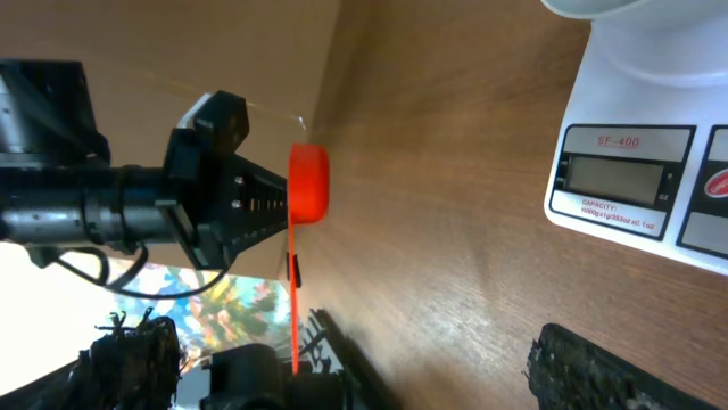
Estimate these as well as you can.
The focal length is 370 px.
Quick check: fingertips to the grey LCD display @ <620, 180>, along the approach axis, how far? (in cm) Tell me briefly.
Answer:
The approach depth from the fingertips to the grey LCD display @ <620, 180> is about 11.4 centimeters.
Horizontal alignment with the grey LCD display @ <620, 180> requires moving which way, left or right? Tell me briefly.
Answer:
To line up with the grey LCD display @ <620, 180>, the gripper must shift right.
